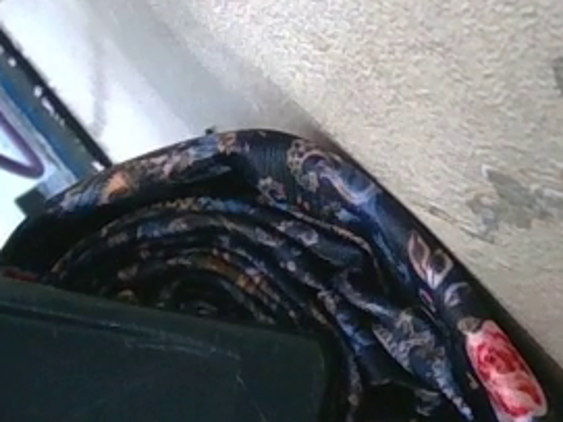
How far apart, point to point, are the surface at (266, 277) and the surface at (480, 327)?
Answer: around 33 mm
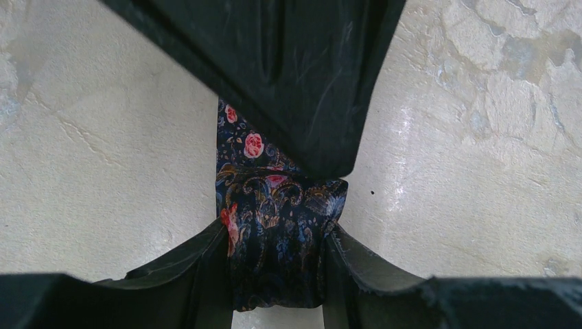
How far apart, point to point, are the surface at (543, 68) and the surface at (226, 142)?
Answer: around 182 mm
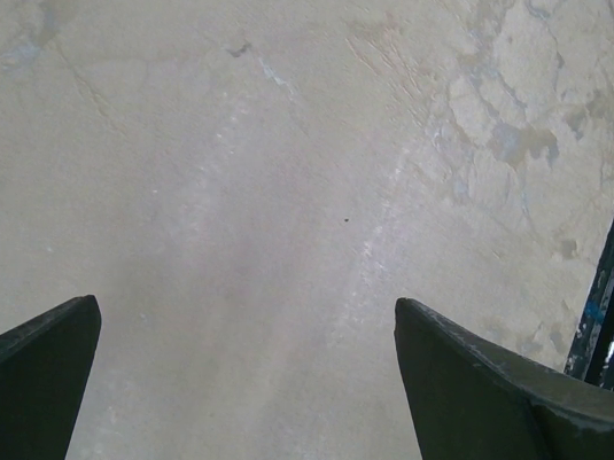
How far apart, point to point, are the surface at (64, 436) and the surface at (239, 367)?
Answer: around 147 mm
